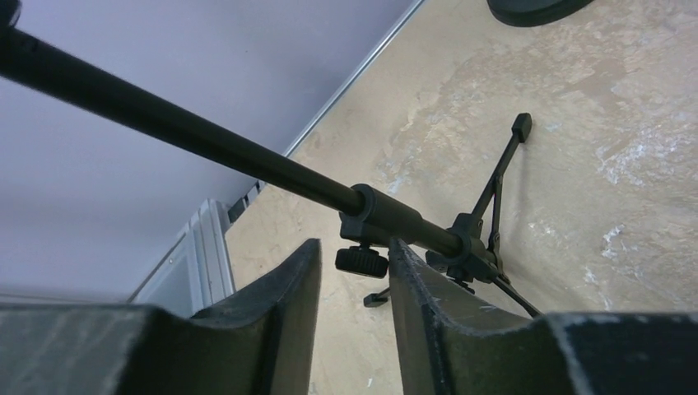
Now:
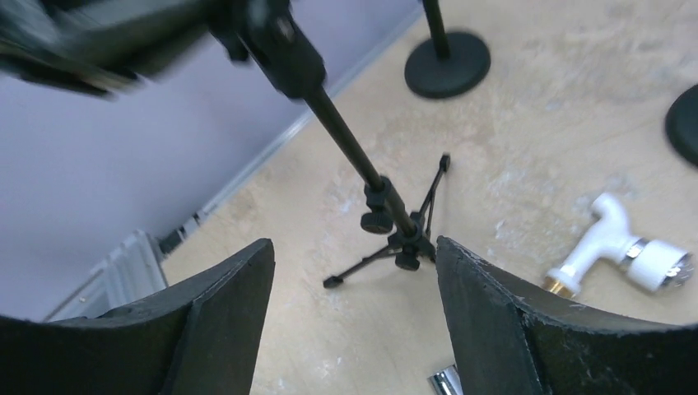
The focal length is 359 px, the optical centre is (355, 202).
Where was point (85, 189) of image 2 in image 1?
[148, 164]
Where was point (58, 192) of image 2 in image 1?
[126, 168]
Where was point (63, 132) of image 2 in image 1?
hidden
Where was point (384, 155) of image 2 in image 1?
[448, 116]
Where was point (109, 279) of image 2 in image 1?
[189, 244]
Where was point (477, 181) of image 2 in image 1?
[583, 157]
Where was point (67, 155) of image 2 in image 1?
[122, 132]
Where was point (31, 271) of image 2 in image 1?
[126, 236]
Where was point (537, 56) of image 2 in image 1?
out of view
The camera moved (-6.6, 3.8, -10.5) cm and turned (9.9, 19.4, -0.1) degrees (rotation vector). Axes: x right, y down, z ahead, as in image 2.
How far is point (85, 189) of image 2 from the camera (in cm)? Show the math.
Match in image 1: (148, 164)
Lens distortion: small
Without the rotation = (148, 164) rotated by (-9.9, -19.4, 0.1) degrees = (-62, 224)
Parallax in x = -62 - 85 = -147 px
Pixels from centre = -62 - 355 = -417 px
Depth = (focal length * move right - pixels from centre * move ahead) / parallax = (359 * (-6.6) - (-417) * (-10.5)) / (-147) = (-2369.4 - 4378.5) / (-147) = -6747.9 / (-147) = 45.9 cm
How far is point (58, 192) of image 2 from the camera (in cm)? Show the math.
Match in image 1: (126, 168)
Lens distortion: small
Without the rotation = (126, 168) rotated by (-9.9, -19.4, 0.1) degrees = (-102, 229)
Parallax in x = -102 - 58 = -160 px
Pixels from centre = -102 - 355 = -457 px
Depth = (focal length * move right - pixels from centre * move ahead) / parallax = (359 * (-6.6) - (-457) * (-10.5)) / (-160) = (-2369.4 - 4798.5) / (-160) = -7167.9 / (-160) = 44.8 cm
